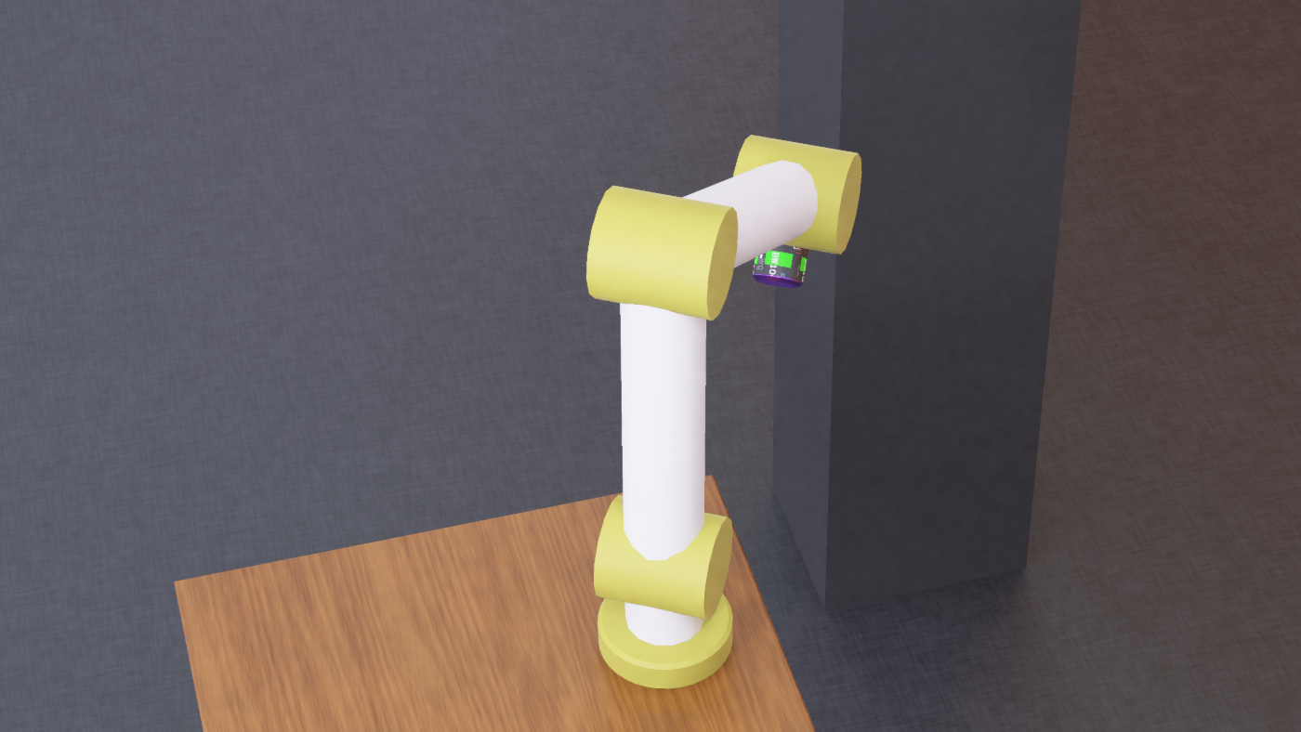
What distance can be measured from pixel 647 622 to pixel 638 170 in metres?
2.177

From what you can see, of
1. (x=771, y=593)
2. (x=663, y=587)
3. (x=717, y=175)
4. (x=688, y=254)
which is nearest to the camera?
(x=688, y=254)

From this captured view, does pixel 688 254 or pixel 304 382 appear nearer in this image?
pixel 688 254

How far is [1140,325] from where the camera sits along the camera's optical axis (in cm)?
458.5

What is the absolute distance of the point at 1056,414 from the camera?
14.567 ft

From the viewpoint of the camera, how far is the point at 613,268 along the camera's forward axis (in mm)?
2513

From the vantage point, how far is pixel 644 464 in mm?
2660

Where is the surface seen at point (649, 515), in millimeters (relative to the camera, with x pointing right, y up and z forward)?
(-1, -137, 2698)

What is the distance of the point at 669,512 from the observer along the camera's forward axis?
269.3 cm

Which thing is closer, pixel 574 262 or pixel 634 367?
pixel 634 367

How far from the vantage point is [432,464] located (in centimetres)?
438.5

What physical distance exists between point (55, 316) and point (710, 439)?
1075 mm

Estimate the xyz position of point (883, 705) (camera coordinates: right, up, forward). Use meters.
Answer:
(0.318, -0.465, 4.020)

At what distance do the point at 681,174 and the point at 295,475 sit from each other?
91.0 cm

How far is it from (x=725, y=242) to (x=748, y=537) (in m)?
1.769

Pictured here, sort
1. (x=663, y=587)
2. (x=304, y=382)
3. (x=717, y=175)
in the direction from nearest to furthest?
(x=663, y=587) < (x=304, y=382) < (x=717, y=175)

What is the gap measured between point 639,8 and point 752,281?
0.768m

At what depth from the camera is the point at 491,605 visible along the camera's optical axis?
2.899 metres

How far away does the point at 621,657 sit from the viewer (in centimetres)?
280.3

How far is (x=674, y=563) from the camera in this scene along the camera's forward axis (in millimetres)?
2729

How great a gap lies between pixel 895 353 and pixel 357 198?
1.316 m

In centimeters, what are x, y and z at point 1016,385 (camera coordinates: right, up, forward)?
(49.1, -2.6, 394.4)
